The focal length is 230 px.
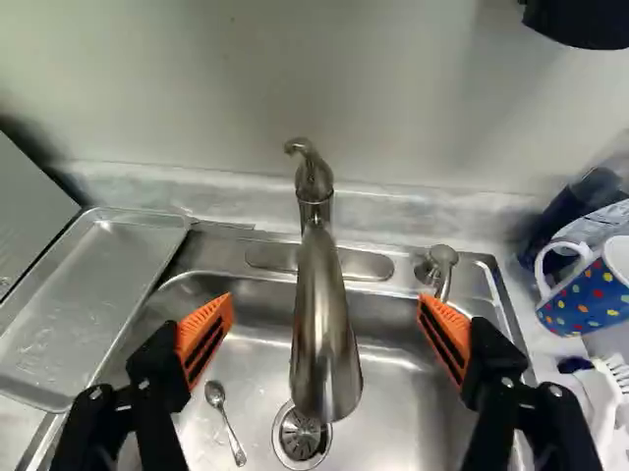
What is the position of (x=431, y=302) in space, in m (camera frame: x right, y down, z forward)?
(0.074, 0.038, 0.159)

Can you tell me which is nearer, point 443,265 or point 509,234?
point 443,265

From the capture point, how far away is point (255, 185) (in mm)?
406

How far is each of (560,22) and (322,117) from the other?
0.778 feet

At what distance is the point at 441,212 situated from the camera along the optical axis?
0.391m

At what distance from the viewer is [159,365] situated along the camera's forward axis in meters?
0.107

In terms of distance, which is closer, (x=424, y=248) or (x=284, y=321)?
(x=424, y=248)

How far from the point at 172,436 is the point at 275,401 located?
0.461 m

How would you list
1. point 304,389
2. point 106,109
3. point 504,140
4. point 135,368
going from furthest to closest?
point 106,109
point 504,140
point 304,389
point 135,368

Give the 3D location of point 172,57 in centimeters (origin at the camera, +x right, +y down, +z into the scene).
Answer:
(-18.6, -23.5, 27.9)

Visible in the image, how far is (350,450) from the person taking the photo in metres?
0.425

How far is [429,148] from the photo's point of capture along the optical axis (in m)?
0.334

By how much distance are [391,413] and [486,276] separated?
31.4cm

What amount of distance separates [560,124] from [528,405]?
0.356m

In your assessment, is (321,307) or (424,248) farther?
(424,248)

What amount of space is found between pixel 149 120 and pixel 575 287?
0.632 metres

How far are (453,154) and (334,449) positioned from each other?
0.544 metres

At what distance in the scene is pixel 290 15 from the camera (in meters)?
0.235

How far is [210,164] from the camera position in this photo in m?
0.407

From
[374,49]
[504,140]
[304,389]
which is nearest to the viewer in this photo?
[304,389]

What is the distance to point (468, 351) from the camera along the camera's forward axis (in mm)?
118

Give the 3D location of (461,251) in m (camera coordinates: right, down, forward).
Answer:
(0.250, 0.008, 0.423)

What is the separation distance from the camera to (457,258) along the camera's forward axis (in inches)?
13.73
